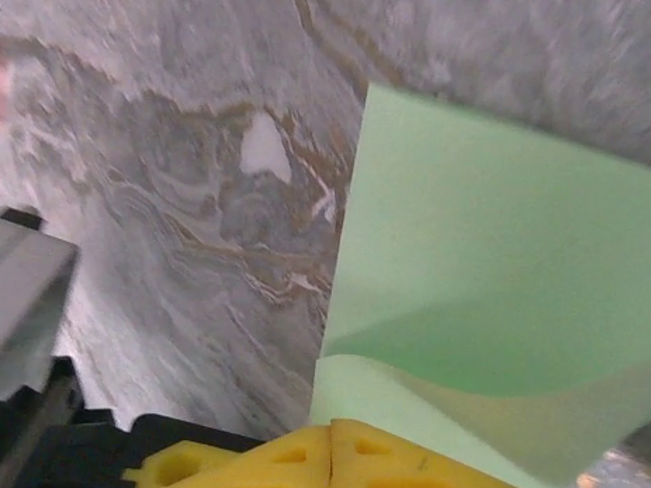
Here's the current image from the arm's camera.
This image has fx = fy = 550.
Estimate the camera's range to the spot at column 587, row 407. I need it in centimeters. Roughly is fine. Answer: Approximately 9 centimeters
Estimate the camera's range to the spot at column 287, row 454. I need it in centimeters. Roughly is fine. Answer: Approximately 8 centimeters
Estimate the camera's range to the spot at column 241, row 432. I need it in centimeters. Roughly is fine. Answer: Approximately 18 centimeters
Estimate the camera's range to the spot at column 502, row 68. I need it in centimeters. Roughly is fine. Answer: Approximately 10 centimeters
Estimate the camera's range to the spot at column 262, row 123. I need it in centimeters. Roughly is fine. Answer: Approximately 15 centimeters
